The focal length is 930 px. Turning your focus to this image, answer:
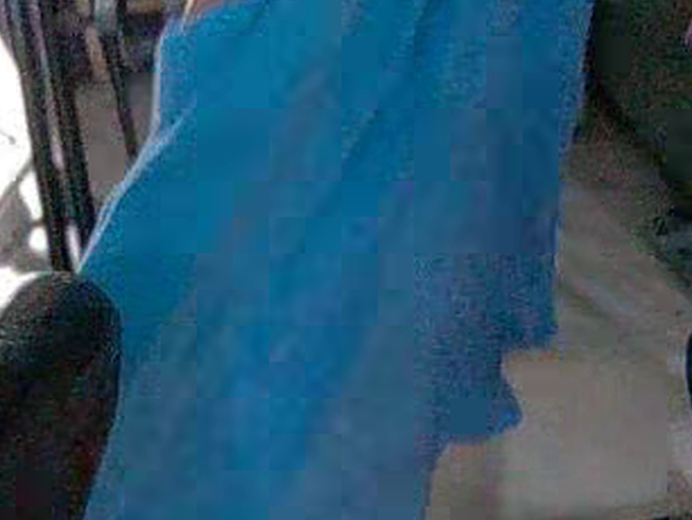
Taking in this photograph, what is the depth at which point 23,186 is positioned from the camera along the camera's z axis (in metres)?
1.12

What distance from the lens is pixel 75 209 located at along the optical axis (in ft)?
2.38

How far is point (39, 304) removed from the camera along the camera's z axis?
87mm

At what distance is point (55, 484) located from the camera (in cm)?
8.1

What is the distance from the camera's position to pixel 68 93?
702 mm

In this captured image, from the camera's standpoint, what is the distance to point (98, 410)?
9.4 centimetres
